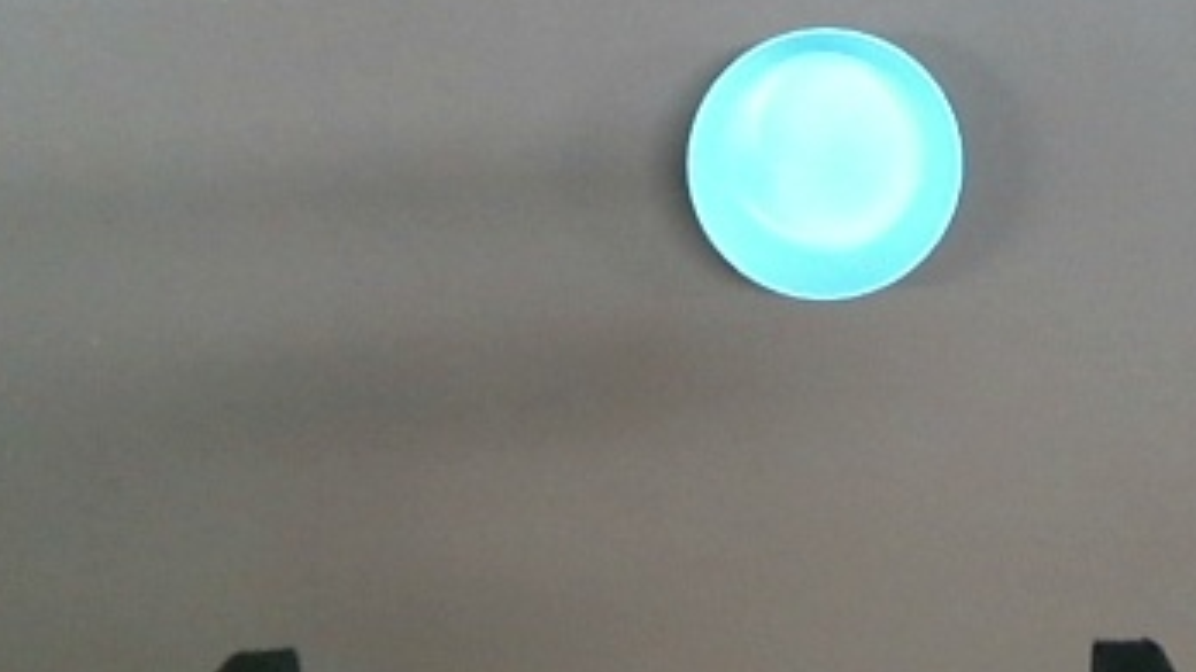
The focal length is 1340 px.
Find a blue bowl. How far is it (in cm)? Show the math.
Position in the image: (828, 139)
Opposite edges: (687, 163), (959, 163)
Apparent span = 959 - 687 = 272 px
Real span ≈ 12.3 cm
Depth = focal length × real span / apparent span = 1340 × 12.3 / 272 = 60.6 cm
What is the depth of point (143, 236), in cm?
63.8
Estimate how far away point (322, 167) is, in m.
0.63
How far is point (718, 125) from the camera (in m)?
0.61
